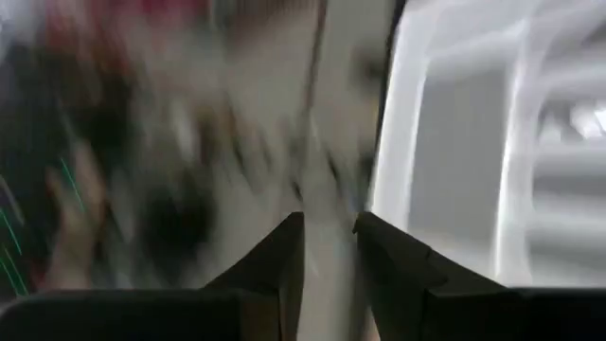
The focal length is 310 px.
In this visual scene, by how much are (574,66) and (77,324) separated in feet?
1.20

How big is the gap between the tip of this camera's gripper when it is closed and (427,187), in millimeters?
263

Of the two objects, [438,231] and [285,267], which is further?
[438,231]

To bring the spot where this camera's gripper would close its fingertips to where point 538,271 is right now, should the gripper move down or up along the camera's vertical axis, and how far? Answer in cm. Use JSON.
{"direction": "down", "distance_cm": 6.5}

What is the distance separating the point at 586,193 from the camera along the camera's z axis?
0.25m

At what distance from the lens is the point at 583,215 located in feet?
0.80

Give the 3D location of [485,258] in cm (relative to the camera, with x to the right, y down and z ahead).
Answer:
(16.8, 7.9, 28.4)

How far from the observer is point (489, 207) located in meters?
0.29

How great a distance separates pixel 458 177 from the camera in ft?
1.05

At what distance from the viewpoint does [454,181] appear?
0.32 m

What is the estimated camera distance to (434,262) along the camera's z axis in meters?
0.07

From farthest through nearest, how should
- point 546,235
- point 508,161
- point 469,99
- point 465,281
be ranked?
1. point 469,99
2. point 508,161
3. point 546,235
4. point 465,281

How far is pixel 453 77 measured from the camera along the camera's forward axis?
34.9cm

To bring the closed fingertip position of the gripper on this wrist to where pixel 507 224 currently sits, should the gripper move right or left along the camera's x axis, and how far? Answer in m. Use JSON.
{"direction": "right", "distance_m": 0.176}

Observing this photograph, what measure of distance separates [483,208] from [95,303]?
32.8 cm

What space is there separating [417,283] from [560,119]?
296 mm

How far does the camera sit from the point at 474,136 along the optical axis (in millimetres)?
318

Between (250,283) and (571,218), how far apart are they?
0.30 meters

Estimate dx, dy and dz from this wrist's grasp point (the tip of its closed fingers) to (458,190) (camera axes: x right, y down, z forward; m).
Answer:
(0.149, -0.001, 0.207)

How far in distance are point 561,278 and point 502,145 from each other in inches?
4.90

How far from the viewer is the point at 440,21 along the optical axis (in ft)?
1.14

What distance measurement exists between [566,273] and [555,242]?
0.03 meters

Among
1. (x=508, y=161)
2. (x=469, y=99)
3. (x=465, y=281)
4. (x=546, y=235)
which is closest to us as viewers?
(x=465, y=281)

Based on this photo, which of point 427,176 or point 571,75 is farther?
point 427,176

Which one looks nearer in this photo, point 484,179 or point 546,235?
point 546,235

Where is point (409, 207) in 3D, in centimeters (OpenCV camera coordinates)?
(11.8, 3.9, 34.7)

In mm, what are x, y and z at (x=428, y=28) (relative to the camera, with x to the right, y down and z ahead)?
(144, -169, 357)
